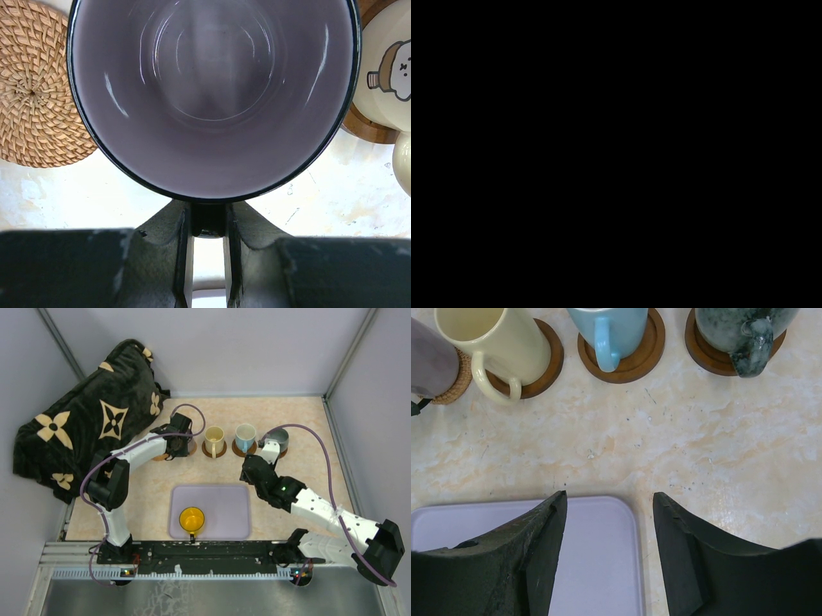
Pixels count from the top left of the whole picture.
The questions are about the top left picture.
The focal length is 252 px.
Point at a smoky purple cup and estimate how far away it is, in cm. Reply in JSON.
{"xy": [212, 96], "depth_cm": 15.8}
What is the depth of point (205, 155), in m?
0.109
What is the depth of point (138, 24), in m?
0.113
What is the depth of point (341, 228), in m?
0.214
